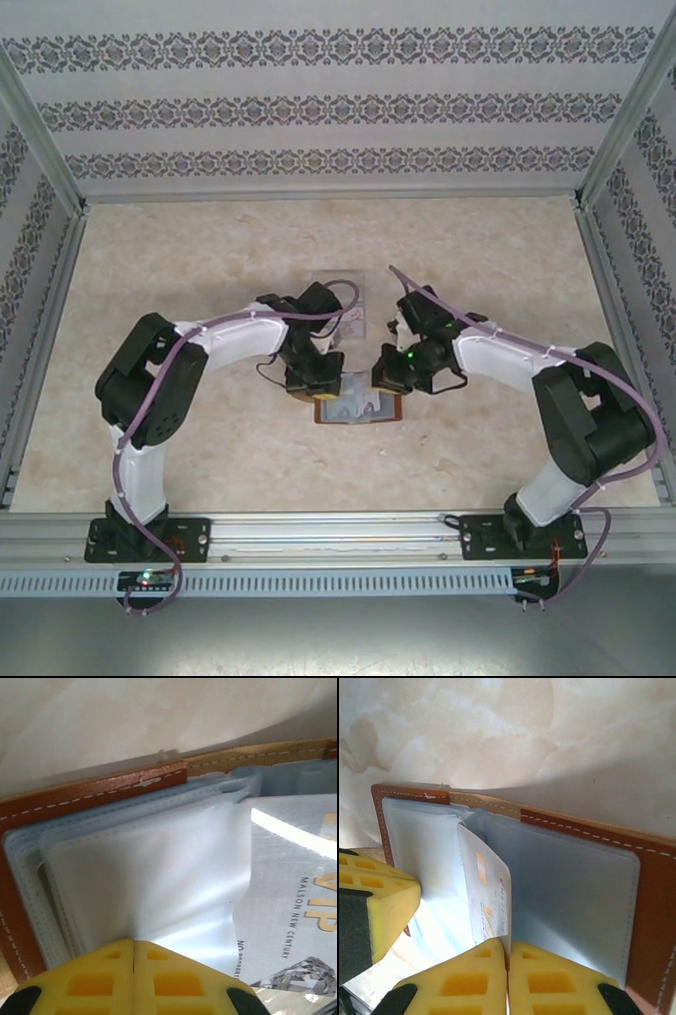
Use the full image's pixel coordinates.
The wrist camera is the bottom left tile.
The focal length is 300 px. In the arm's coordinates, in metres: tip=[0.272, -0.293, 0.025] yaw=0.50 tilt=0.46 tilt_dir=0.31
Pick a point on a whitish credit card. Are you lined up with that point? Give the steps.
Whitish credit card: at (307, 889)
Spot straight below the gripper: (119, 930)
Error right in the picture ≈ 0.051 m
Error up in the picture ≈ 0.020 m
Picture right, in the arm's axes = (cos(yaw), sin(yaw)) = (cos(0.50), sin(0.50)) = (0.878, 0.479)
Picture up, in the arm's axes = (-sin(yaw), cos(yaw)) = (-0.479, 0.878)
Move = error right × picture right + error up × picture up = 0.051 × (0.878, 0.479) + 0.020 × (-0.479, 0.878) = (0.035, 0.042) m
Goal = tip + move = (0.272, -0.293) + (0.035, 0.042) = (0.307, -0.251) m
Length of the move = √(0.035² + 0.042²) = 0.055 m
Lined up (within 0.02 m)? 0.055 ≥ 0.02, so no
